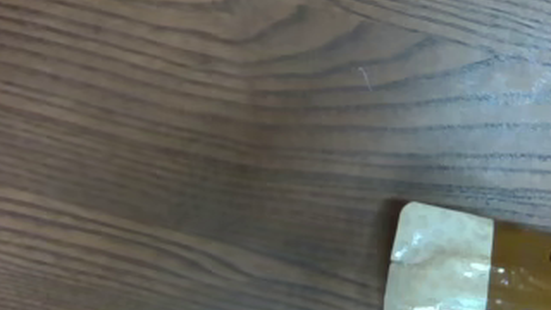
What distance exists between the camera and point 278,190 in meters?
0.279

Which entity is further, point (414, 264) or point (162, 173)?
point (162, 173)

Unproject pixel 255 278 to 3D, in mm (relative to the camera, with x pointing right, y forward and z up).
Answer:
(-9, 285, -62)

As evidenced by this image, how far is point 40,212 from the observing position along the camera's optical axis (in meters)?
0.304

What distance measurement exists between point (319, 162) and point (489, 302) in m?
0.103

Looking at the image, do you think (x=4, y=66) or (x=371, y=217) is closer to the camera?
(x=371, y=217)

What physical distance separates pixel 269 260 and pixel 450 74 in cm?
12.7

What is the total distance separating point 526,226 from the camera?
256 mm

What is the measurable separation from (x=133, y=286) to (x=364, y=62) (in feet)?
0.531

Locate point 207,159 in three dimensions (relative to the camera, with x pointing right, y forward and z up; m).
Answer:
(-0.032, 0.285, -0.003)

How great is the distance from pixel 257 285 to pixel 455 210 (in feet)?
0.347

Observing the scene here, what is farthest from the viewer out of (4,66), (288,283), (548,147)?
(4,66)

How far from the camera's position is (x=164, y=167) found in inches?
11.40

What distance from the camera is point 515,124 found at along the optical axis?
0.831ft

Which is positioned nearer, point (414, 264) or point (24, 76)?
point (414, 264)

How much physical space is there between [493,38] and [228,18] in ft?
0.411

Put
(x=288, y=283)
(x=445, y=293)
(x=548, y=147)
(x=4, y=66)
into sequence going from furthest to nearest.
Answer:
(x=4, y=66)
(x=288, y=283)
(x=548, y=147)
(x=445, y=293)

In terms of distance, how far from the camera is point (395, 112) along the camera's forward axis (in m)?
0.265

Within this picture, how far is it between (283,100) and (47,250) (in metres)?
0.143

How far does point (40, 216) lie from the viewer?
0.305 meters

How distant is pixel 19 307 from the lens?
0.311 meters

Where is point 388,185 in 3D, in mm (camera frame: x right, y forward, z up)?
(55, 268, -15)

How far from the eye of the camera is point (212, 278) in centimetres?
28.9
